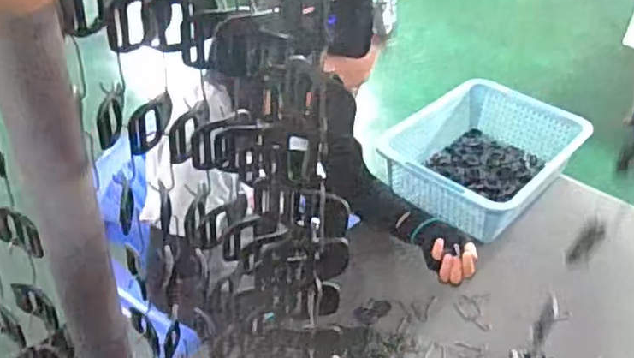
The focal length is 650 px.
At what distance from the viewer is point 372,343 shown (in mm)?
1005

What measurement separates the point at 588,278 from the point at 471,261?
0.307 meters

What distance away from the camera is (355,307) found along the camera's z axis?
1065 millimetres

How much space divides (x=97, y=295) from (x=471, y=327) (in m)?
0.838

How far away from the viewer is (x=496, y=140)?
4.876 ft

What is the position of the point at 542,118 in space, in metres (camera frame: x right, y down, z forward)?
(0.500, -0.133, 1.399)

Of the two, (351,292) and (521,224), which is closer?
(351,292)

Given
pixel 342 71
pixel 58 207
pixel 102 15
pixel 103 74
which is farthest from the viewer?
pixel 342 71

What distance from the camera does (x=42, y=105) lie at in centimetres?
23.0

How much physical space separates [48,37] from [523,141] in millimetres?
1346

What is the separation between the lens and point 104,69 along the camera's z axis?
0.362m

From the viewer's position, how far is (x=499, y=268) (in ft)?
3.844

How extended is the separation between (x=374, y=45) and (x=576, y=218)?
1.960 ft

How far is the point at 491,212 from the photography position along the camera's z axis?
1141 mm

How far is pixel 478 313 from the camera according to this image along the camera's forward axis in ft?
3.463

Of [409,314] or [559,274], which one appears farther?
[559,274]

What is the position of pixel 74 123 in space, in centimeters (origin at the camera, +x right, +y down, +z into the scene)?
(-8.6, -2.0, 24.4)

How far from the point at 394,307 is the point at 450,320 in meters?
0.096

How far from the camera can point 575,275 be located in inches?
46.49

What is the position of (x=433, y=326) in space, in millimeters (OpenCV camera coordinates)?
(191, 241, 1041)

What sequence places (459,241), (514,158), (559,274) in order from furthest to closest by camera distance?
(514,158), (559,274), (459,241)

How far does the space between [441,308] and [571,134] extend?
21.15 inches

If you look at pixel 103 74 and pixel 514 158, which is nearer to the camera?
pixel 103 74
